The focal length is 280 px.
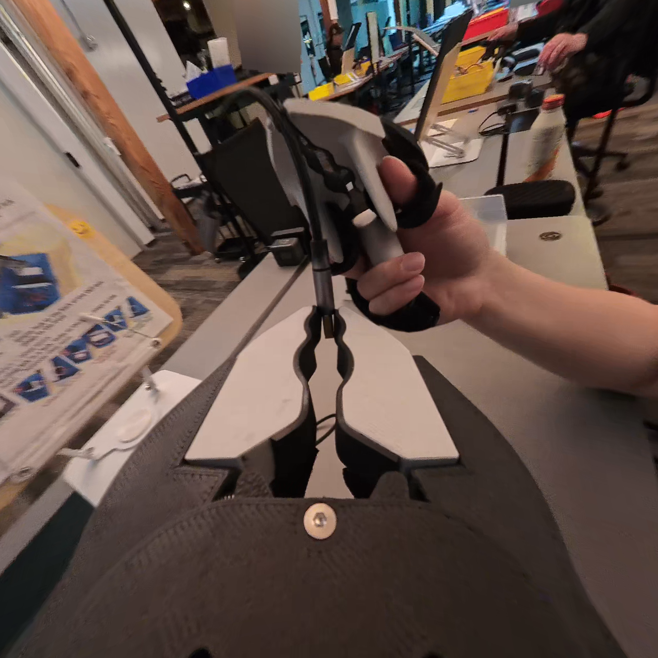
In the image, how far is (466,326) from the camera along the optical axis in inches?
17.54

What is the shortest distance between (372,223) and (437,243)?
0.05m

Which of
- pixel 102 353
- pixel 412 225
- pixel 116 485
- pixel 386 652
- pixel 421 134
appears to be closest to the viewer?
pixel 386 652

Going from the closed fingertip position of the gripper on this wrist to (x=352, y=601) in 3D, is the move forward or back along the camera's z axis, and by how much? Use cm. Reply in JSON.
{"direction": "back", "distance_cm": 10.3}

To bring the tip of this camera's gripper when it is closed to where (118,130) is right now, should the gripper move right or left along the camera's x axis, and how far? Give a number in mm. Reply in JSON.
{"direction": "left", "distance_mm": 1715}

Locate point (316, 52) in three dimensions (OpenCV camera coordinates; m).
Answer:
(-0.221, -4.752, 4.752)

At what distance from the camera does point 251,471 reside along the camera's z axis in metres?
0.06

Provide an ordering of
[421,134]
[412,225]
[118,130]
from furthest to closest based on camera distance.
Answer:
[118,130], [421,134], [412,225]

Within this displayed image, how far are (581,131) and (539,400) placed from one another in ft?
10.74

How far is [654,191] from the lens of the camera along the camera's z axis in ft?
5.25

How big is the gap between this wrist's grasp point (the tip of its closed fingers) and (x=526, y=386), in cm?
33.7

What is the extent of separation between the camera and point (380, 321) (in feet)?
0.65

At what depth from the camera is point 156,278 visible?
2.94m

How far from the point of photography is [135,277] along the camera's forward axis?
0.42m

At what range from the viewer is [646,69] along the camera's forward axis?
1.41 m

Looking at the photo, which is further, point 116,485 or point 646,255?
point 646,255

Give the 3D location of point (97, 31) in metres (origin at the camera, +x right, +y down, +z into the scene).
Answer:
(-2.956, -3.805, 3.525)

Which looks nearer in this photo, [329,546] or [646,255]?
[329,546]

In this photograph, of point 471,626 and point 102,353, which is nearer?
point 471,626

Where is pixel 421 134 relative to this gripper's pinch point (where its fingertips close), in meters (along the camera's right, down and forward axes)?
(0.309, -0.641, 0.777)

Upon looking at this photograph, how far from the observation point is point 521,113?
45.27 inches

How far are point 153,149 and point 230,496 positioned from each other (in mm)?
5551

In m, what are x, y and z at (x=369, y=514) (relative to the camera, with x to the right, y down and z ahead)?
(0.007, 0.034, 0.051)

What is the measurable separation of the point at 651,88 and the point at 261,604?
8.307 feet

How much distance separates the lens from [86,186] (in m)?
3.21

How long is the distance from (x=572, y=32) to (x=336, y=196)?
216.5 cm

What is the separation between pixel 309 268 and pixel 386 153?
0.58 meters
